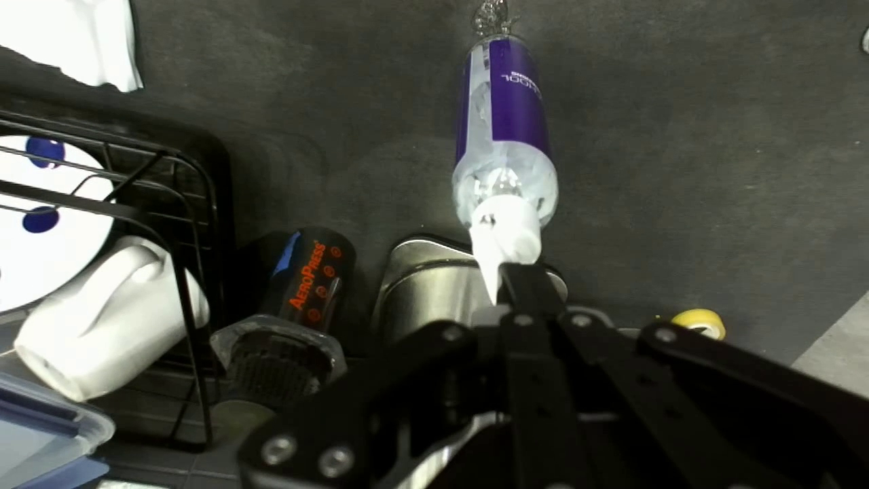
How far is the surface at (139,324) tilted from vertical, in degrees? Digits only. 30
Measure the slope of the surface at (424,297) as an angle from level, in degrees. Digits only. 70
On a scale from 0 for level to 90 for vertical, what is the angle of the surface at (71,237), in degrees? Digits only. 71
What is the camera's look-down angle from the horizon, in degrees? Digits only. 47
